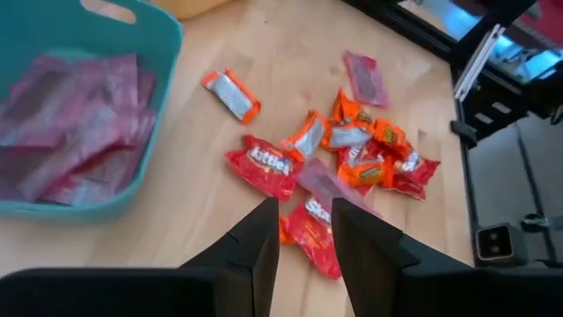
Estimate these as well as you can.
In reach or out of reach: with a 17 cm straight-line reach from the fingertips, is the pink wrapper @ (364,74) within reach? Nope
which way does the pink wrapper need to move to get to the red packet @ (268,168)? left or right? Left
i need to know: does the red packet go farther from the camera or closer to the camera when it's moved to the pink wrapper? Farther
